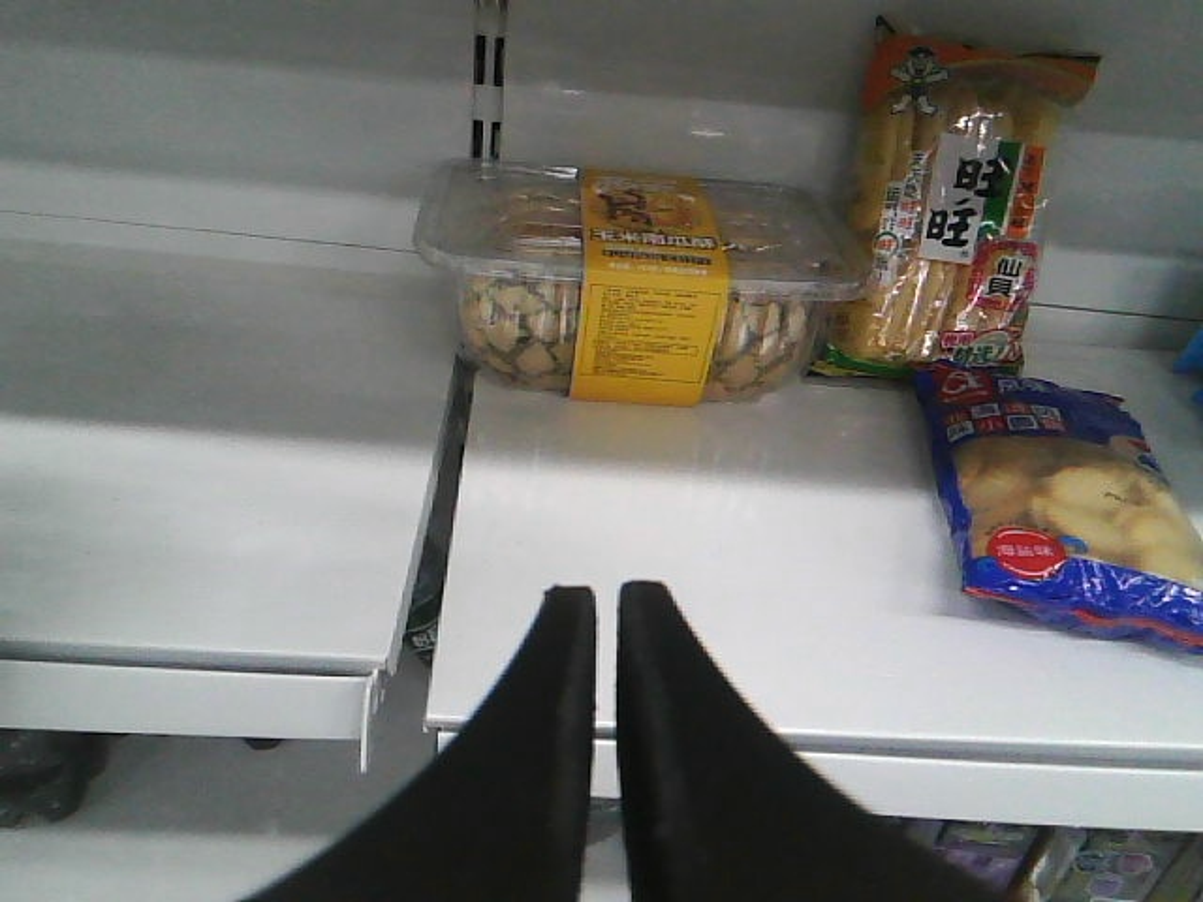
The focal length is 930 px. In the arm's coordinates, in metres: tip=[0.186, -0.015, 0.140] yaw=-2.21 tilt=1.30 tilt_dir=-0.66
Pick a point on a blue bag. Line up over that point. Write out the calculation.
Blue bag: pixel (1062, 498)
Where the gripper would land: (600, 660)
Offset right in the image ≈ 0.235 m
Offset up in the image ≈ 0.251 m
Image right, in the arm's axes = (cos(yaw), sin(yaw)) = (cos(-2.21), sin(-2.21)) = (-0.597, -0.803)
Image up, in the arm's axes = (-sin(yaw), cos(yaw)) = (0.803, -0.597)
Move = offset right · image right + offset up · image up = 0.235 · (-0.597, -0.803) + 0.251 · (0.803, -0.597) = (0.061, -0.339) m
Target = tip + move = (0.186, -0.015) + (0.061, -0.339) = (0.247, -0.354) m
Length of the move = √(0.061² + (-0.339)²) = 0.344 m
Lined up to begin with (within 0.02 m)? 0.344 ≥ 0.02, so no
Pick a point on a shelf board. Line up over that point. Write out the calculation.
Shelf board: pixel (752, 564)
Where the gripper would land: (600, 660)
Offset right in the image ≈ 0.091 m
Offset up in the image ≈ 0.222 m
Image right, in the arm's axes = (cos(yaw), sin(yaw)) = (cos(-2.21), sin(-2.21)) = (-0.597, -0.803)
Image up, in the arm's axes = (-sin(yaw), cos(yaw)) = (0.803, -0.597)
Move = offset right · image right + offset up · image up = 0.091 · (-0.597, -0.803) + 0.222 · (0.803, -0.597) = (0.124, -0.206) m
Target = tip + move = (0.186, -0.015) + (0.124, -0.206) = (0.310, -0.221) m
Length of the move = √(0.124² + (-0.206)²) = 0.240 m
Lined up to begin with (within 0.02 m)? 0.240 ≥ 0.02, so no
